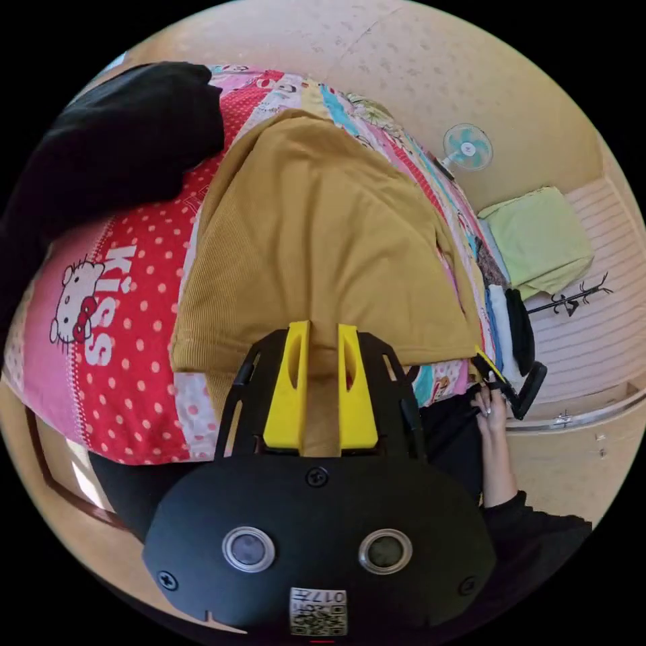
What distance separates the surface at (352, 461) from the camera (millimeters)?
~50 mm

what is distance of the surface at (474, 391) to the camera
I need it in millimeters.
~457 mm

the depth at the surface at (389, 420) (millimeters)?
~69 mm

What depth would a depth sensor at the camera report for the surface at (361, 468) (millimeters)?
~48 mm

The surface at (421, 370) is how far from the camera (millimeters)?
~274 mm

